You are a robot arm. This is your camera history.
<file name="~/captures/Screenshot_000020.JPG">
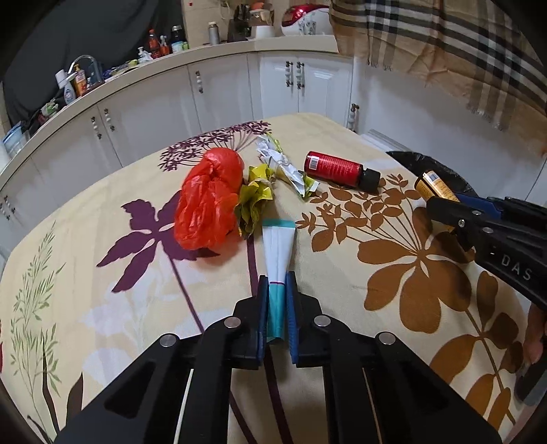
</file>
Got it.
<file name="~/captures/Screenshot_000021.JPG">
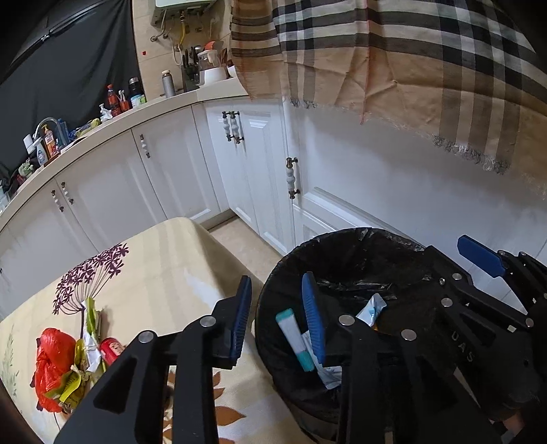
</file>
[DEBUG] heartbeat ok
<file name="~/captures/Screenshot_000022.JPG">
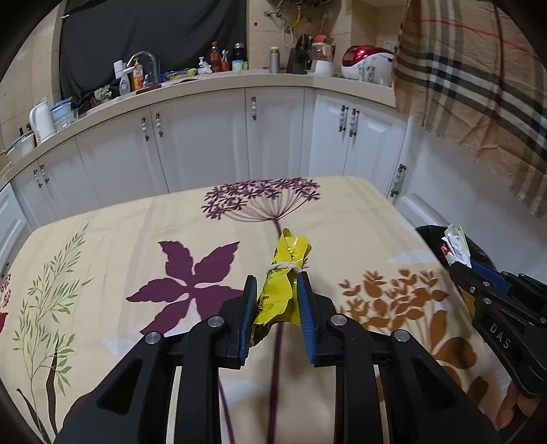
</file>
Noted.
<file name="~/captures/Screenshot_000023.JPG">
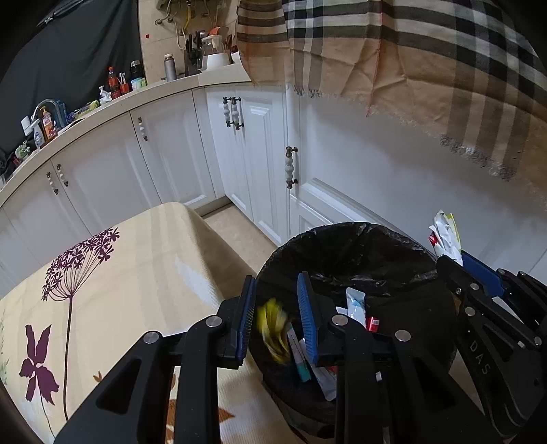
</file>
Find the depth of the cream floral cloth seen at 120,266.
It's 17.3 cm away.

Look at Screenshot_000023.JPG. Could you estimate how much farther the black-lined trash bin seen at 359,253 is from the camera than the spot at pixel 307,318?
The gap is 23.4 cm.

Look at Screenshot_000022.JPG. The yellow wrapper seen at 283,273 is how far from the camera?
Around 12.2 cm.

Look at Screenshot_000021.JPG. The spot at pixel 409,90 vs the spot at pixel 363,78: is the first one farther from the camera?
no

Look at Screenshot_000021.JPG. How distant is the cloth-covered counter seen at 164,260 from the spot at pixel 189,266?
Looks like 3.7 cm.

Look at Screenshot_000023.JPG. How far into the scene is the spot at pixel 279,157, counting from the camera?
It's roughly 55.4 cm from the lens.

